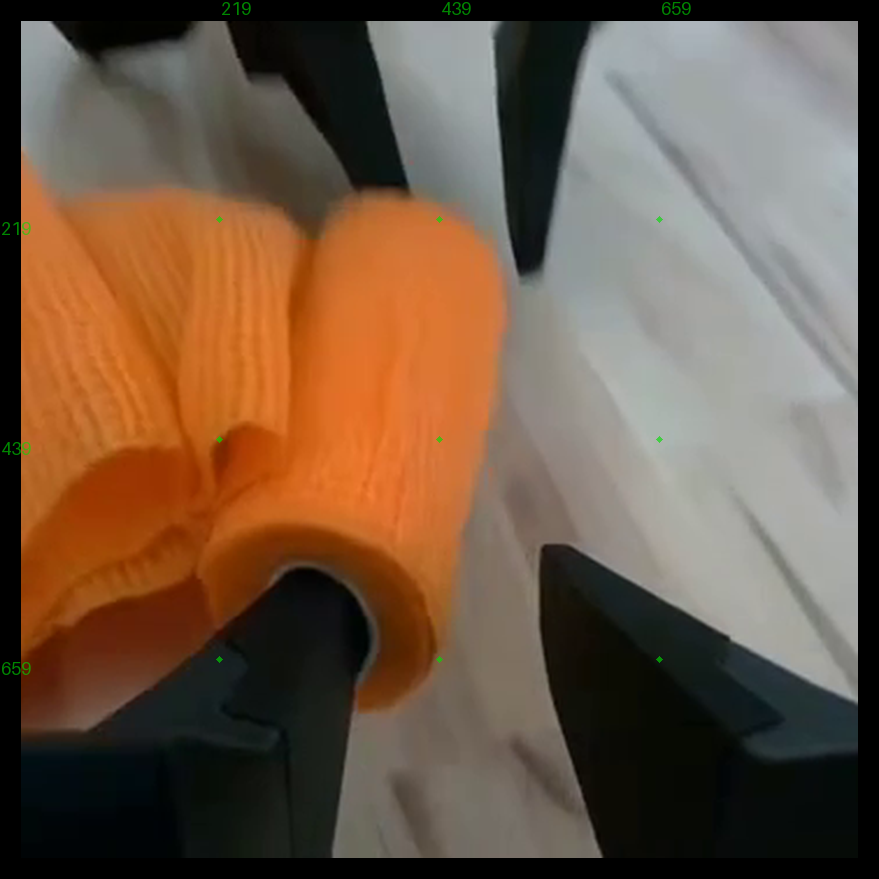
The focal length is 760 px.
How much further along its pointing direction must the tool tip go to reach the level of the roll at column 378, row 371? 0.3 inches from the fingertips.
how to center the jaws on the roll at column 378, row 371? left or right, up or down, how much Move the gripper 0.4 inches left and 1.1 inches up.
